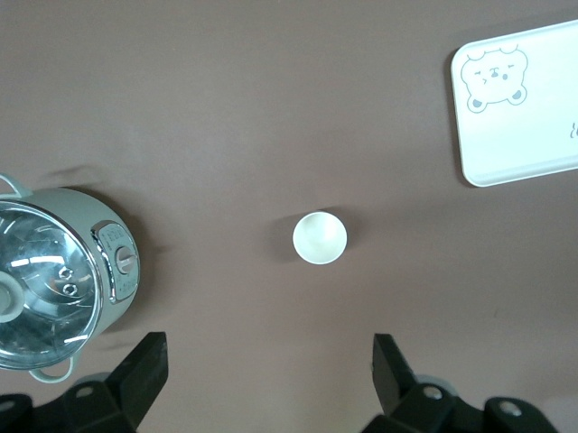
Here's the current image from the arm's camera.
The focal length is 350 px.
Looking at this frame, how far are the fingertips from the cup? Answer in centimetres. 38.8 cm
